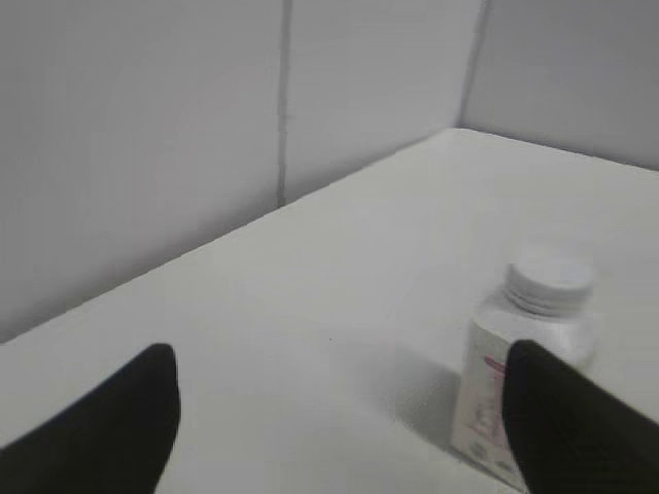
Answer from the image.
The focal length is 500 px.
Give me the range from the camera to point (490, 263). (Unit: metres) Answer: 0.45 m
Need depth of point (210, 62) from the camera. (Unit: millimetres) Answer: 439 mm
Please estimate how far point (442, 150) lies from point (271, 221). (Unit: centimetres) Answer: 34 cm
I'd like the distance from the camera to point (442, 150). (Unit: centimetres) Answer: 71 cm
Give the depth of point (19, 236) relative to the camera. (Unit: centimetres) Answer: 36 cm
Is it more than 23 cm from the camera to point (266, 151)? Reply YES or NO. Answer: YES
